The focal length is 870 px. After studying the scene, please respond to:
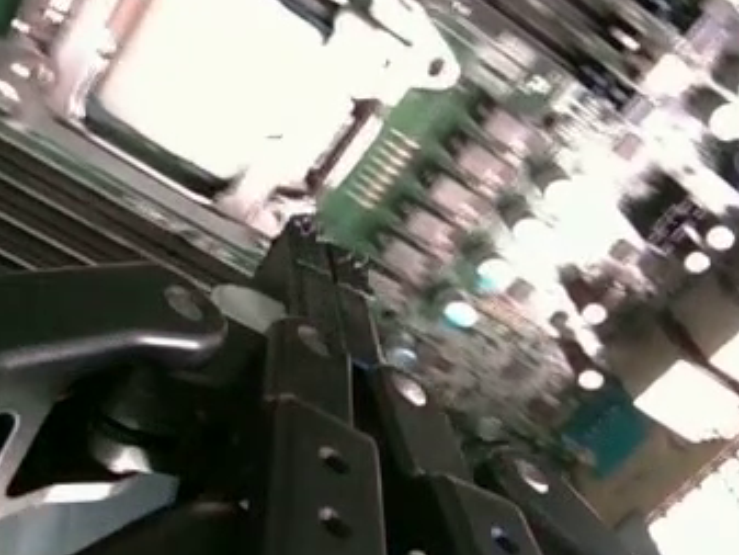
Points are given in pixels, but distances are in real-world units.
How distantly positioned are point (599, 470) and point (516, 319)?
0.183 feet

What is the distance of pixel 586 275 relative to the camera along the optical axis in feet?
0.817

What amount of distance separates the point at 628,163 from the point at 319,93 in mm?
82

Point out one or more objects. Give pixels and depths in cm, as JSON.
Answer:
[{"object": "dark metal-framed socket", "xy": [44, 25], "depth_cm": 19.5}, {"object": "flat square silver-grey cpu", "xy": [215, 49], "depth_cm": 20.0}]

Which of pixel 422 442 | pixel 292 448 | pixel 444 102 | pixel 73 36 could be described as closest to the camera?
pixel 292 448

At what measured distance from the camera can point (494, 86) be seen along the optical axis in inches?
8.70

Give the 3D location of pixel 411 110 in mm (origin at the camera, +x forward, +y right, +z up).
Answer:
(221, 9, 41)

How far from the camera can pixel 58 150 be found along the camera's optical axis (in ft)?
0.700

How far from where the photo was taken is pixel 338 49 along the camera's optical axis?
0.674 ft

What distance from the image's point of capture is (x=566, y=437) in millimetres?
275

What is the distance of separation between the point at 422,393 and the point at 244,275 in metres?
0.118

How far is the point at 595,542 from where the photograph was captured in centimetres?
11.1

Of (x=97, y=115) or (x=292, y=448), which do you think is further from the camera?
(x=97, y=115)

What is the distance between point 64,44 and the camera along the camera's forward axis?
0.196 meters

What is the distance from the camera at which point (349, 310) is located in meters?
0.140

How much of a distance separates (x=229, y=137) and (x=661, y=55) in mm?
98

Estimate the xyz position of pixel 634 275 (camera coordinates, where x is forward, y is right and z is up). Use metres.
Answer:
(0.251, 0.071, 0.000)

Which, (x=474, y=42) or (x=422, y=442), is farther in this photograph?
(x=474, y=42)
